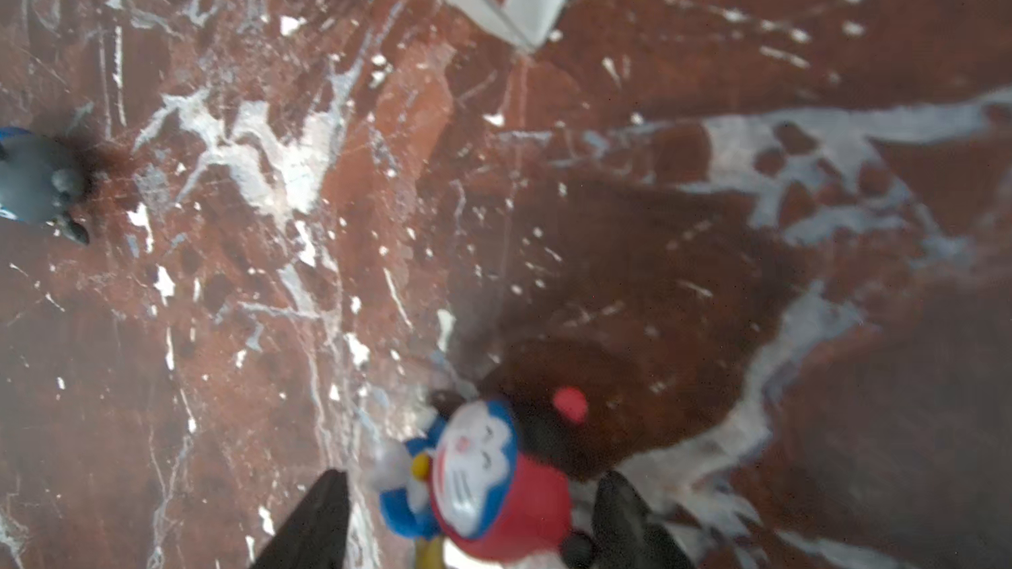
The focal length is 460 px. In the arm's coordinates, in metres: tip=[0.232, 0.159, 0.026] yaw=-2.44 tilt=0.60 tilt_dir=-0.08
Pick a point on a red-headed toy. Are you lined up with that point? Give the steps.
Red-headed toy: at (493, 489)
Spot straight below the gripper: (460, 491)
Error right in the picture ≈ 0.011 m
Error up in the picture ≈ 0.007 m
Picture right, in the arm's axes = (cos(yaw), sin(yaw)) = (cos(-2.44), sin(-2.44)) = (-0.764, -0.645)
Picture up, in the arm's axes = (-sin(yaw), cos(yaw)) = (0.645, -0.764)
Move = error right * picture right + error up * picture up = 0.011 * (-0.764, -0.645) + 0.007 * (0.645, -0.764) = (-0.004, -0.012) m
Target = tip + move = (0.232, 0.159) + (-0.004, -0.012) = (0.228, 0.147) m
Distance to move = sqrt((-0.004)^2 + (-0.012)^2) = 0.013 m
Lined up (within 0.02 m)? 0.013 < 0.02, so yes
